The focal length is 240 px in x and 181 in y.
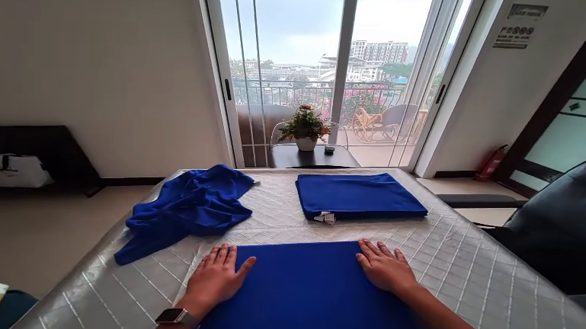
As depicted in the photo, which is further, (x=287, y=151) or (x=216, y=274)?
(x=287, y=151)

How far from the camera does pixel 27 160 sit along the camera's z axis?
194.7cm

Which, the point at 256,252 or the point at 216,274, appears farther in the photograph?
the point at 256,252

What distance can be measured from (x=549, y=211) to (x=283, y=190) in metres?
0.941

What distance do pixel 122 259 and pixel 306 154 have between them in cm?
96.3

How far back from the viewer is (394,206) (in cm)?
65.0

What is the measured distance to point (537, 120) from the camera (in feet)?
6.853

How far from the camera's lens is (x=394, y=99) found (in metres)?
4.736

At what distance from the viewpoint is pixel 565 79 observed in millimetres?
1854

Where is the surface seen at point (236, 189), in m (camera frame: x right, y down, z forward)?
(-0.178, 0.106, 0.773)

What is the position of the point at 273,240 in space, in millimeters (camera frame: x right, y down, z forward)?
(-46, 231, 533)

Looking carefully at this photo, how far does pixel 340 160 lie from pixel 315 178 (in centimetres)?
41.1

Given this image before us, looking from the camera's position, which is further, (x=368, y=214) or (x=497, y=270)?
(x=368, y=214)

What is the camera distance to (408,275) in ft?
1.286

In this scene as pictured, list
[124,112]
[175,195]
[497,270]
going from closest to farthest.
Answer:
[497,270] → [175,195] → [124,112]

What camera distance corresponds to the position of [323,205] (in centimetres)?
63.8

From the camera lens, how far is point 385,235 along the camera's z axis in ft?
1.805

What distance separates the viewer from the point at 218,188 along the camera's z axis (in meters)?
0.761

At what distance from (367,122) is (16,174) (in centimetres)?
376.0

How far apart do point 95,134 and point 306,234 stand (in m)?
1.971

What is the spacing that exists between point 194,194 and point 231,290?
407 mm

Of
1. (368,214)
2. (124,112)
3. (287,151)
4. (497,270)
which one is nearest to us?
(497,270)

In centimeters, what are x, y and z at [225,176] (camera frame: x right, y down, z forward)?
(-23.3, 5.9, 84.8)
